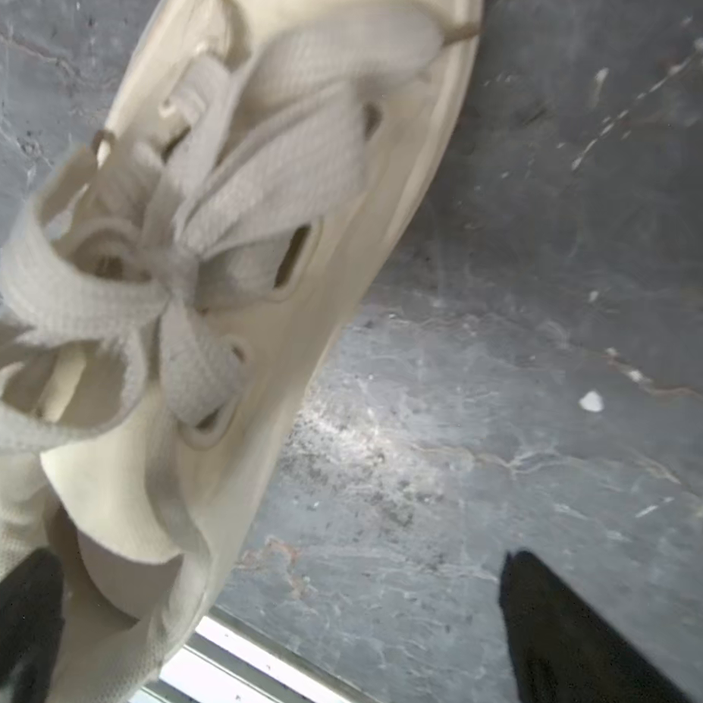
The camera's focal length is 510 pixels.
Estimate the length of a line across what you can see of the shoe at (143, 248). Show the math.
Actual size ≈ 7.9 cm
Edge pixels: (35, 192), (331, 345)
Size in pixels = √((331 − 35)² + (345 − 192)²) = 333 px
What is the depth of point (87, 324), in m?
0.094
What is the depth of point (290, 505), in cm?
20.9
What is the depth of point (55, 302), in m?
0.091
